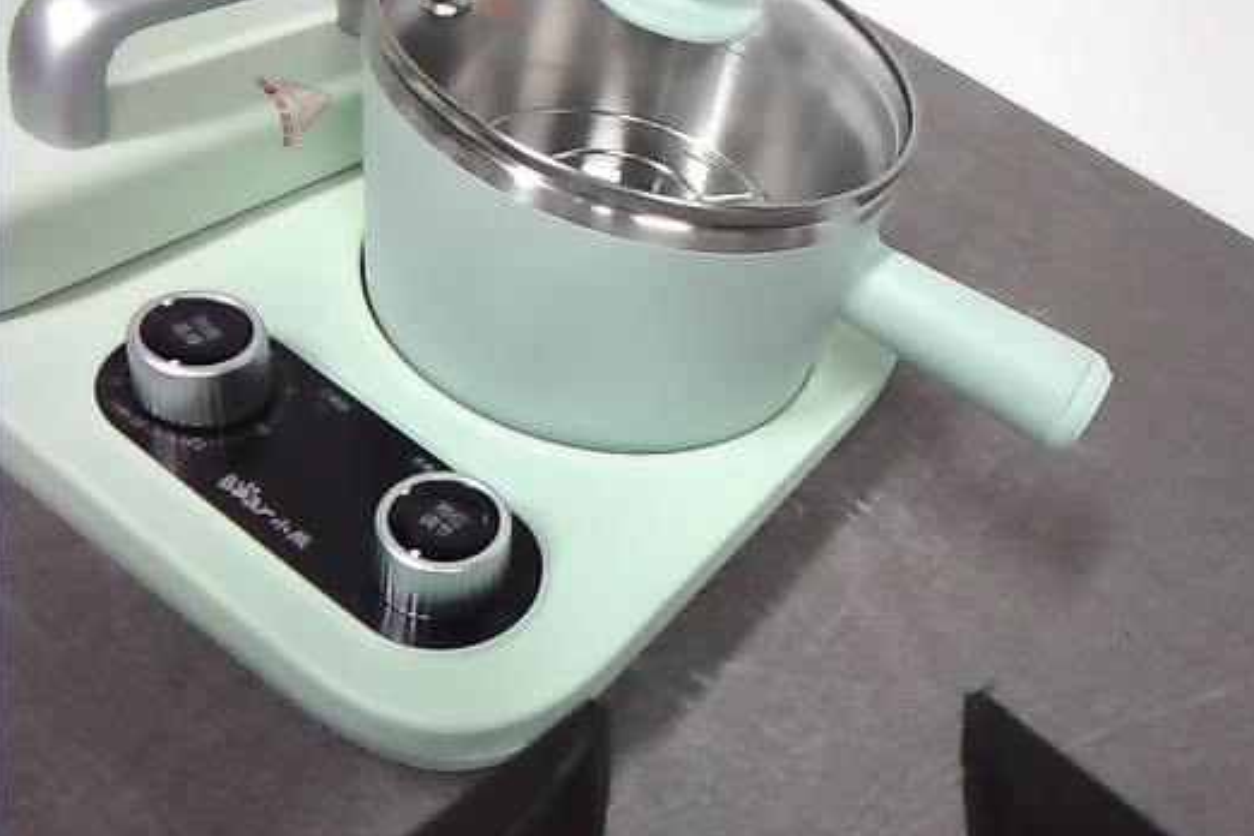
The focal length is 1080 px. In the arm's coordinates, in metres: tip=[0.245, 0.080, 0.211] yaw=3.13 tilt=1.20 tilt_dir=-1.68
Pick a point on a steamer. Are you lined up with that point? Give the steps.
Steamer: pixel (599, 313)
Where the gripper would land if lowered vertically: below the picture
Offset right in the picture ≈ -0.033 m
Offset up in the picture ≈ 0.169 m
Picture right, in the arm's axes = (cos(yaw), sin(yaw)) = (cos(3.13), sin(3.13)) = (-1.000, 0.012)
Picture up, in the arm's axes = (-sin(yaw), cos(yaw)) = (-0.012, -1.000)
Move = offset right · picture right + offset up · picture up = -0.033 · (-1.000, 0.012) + 0.169 · (-0.012, -1.000) = (0.031, -0.169) m
Target = tip + move = (0.245, 0.080) + (0.031, -0.169) = (0.276, -0.089) m
Length of the move = √(0.031² + (-0.169)²) = 0.172 m
Lined up (within 0.02 m)? 0.172 ≥ 0.02, so no
